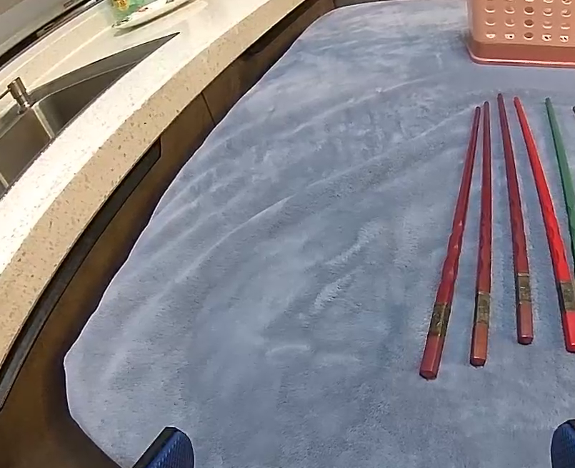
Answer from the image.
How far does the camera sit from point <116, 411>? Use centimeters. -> 23.1 centimeters.
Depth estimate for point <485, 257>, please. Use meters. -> 0.224 meters.
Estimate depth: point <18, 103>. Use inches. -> 27.9 inches.
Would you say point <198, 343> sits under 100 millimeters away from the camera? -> Nope.
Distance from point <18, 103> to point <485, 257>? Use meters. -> 0.843 meters.
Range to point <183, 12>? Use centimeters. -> 72.6 centimeters.
